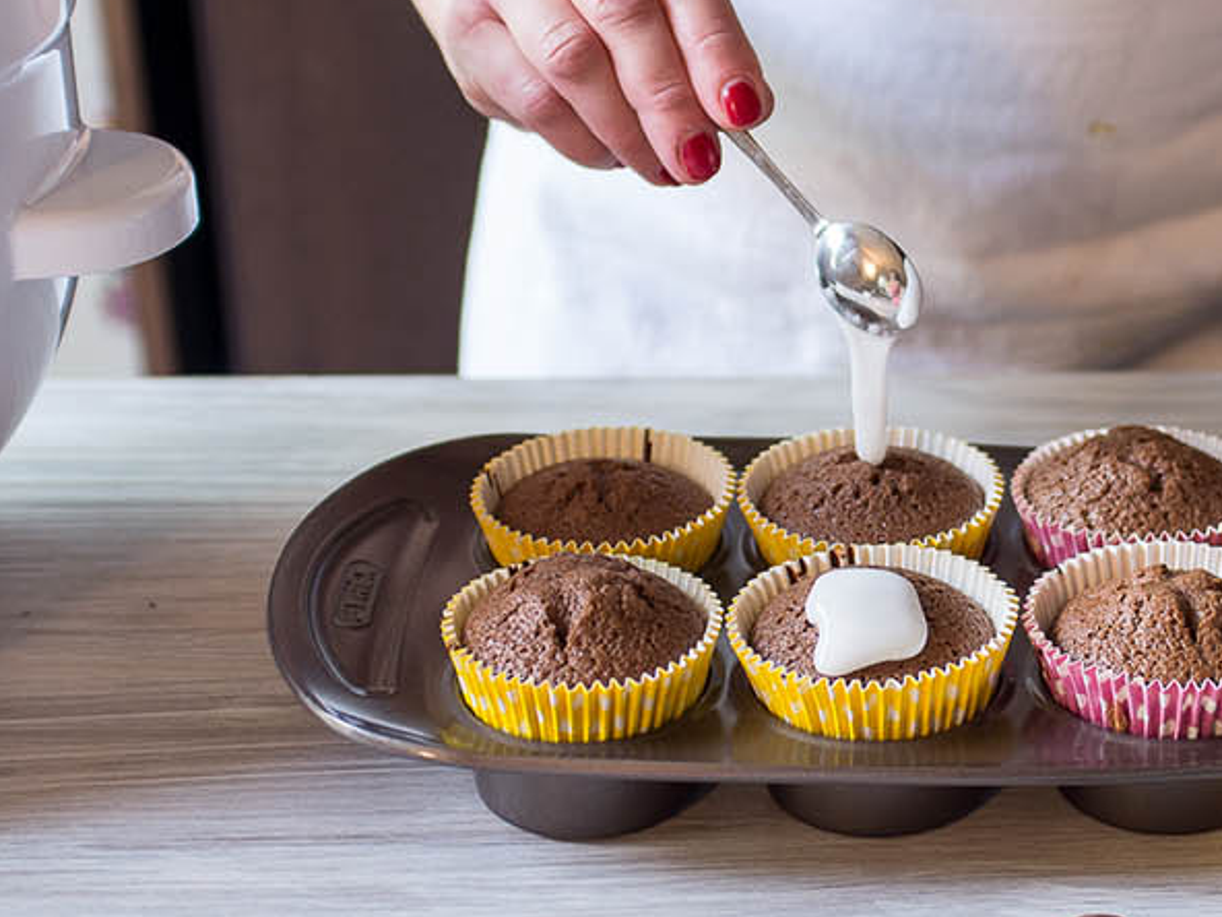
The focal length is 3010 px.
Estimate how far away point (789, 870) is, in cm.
69.8
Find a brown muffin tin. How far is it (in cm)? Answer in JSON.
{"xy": [729, 736], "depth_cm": 71.3}
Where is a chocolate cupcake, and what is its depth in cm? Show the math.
Pixel: (884, 680)
Endpoints: (733, 653), (1010, 641)
Size in the image = sqrt((1010 - 733)^2 + (653 - 641)^2) = 277 px
Physical size: about 6.6 cm
Distance from the camera = focal length * physical size / size in the image = 3010 * 6.6 / 277 = 71.7 cm
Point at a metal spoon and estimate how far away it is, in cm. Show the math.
Pixel: (849, 257)
Endpoints: (733, 129), (911, 325)
Size in the image = sqrt((911 - 733)^2 + (325 - 129)^2) = 265 px
Physical size: about 7.0 cm
Distance from the camera = focal length * physical size / size in the image = 3010 * 7.0 / 265 = 79.5 cm
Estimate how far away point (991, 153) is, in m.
0.964
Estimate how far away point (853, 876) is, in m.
0.696
